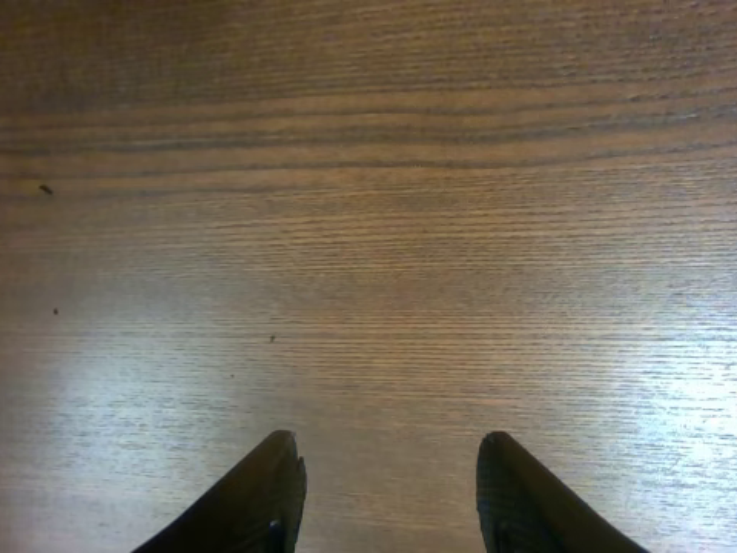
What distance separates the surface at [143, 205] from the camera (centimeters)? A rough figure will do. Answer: 23 centimetres
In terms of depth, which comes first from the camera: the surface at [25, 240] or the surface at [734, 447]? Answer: the surface at [734, 447]
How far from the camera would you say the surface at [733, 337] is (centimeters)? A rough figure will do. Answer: 19 centimetres
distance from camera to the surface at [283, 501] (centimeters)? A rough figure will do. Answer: 9 centimetres
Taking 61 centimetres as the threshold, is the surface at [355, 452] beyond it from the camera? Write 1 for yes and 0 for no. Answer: 0
